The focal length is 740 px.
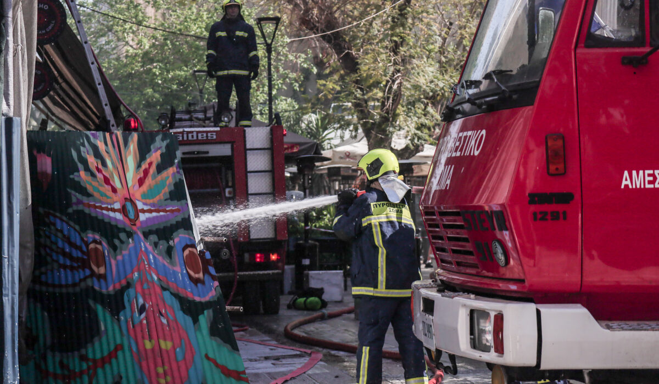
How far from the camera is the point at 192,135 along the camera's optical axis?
952 cm

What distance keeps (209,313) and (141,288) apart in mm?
429

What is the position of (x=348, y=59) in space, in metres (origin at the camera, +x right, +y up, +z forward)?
(0.40, 2.73, 15.20)

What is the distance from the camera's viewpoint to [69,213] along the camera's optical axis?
4.37 meters

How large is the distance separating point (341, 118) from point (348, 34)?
171 centimetres

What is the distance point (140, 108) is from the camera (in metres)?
35.0

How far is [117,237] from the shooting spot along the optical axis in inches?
174

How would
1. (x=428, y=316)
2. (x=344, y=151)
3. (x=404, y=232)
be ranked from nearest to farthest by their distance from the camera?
(x=428, y=316), (x=404, y=232), (x=344, y=151)

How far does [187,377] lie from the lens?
4.31 meters

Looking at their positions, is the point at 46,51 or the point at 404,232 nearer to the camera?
the point at 404,232

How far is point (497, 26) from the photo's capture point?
4254mm

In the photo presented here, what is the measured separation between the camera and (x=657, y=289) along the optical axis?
3531mm

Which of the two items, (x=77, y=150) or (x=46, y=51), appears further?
(x=46, y=51)

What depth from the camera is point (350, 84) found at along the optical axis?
14.7m

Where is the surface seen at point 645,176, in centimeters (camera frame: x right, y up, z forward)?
(151, 7, 352)

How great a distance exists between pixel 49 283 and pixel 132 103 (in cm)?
3203

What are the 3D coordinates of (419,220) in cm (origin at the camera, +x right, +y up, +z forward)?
(218, -70, 1781)

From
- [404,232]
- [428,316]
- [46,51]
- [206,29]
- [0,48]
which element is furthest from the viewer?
[206,29]

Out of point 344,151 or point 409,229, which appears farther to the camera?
point 344,151

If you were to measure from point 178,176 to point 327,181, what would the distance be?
23307mm

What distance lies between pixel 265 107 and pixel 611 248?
1269 inches

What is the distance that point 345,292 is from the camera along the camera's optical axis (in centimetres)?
1370

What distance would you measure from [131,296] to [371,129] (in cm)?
1116
